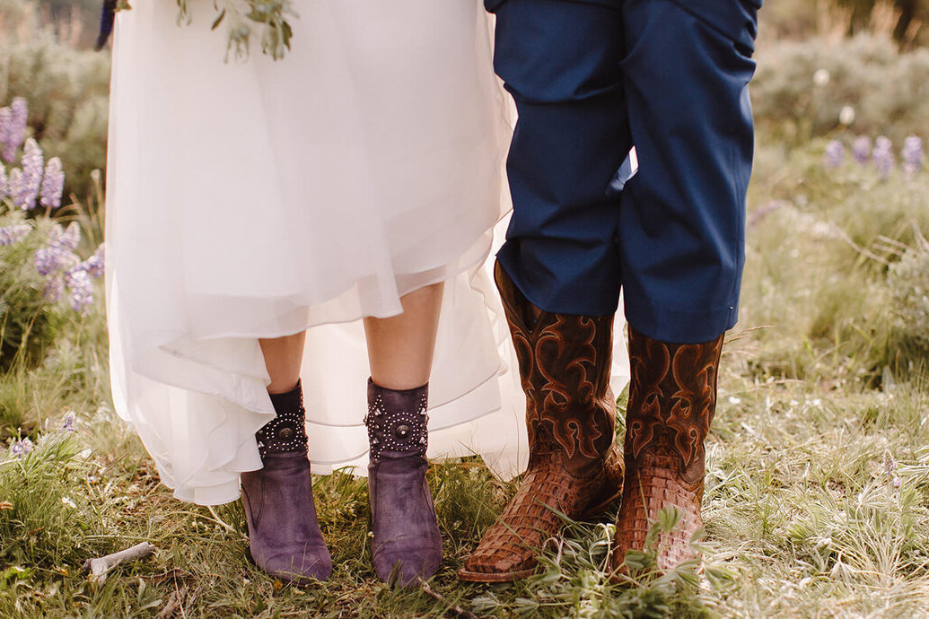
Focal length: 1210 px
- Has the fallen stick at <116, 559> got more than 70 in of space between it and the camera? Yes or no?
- No
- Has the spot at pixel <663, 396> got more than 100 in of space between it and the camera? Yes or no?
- No
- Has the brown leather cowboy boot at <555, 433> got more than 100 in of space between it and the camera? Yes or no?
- No
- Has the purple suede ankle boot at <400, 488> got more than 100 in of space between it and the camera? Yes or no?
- No
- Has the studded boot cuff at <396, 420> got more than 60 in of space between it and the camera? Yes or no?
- No
